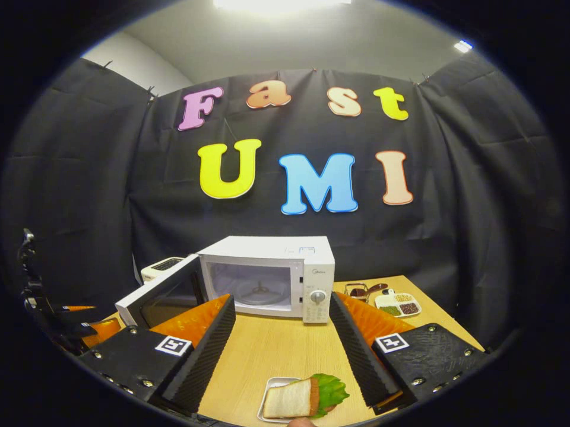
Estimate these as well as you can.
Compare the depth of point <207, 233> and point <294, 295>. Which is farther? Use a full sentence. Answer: Out of point <207, 233> and point <294, 295>, the one further from the camera is point <207, 233>.
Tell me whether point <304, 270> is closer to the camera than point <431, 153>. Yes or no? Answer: yes
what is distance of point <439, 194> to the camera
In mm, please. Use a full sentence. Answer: The range from the camera to point <439, 194> is 740 mm.
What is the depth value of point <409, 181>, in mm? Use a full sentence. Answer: From where the picture was taken, point <409, 181> is about 785 mm away.
